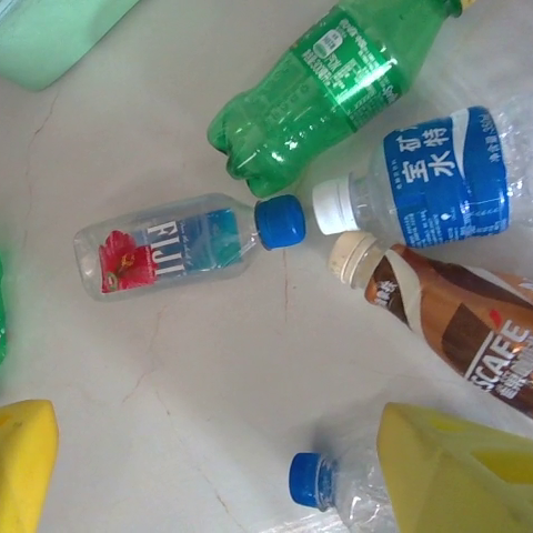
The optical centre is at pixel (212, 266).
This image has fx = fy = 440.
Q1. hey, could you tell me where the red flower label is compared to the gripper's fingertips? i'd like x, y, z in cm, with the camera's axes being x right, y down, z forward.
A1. [-5.9, -3.5, 19.7]

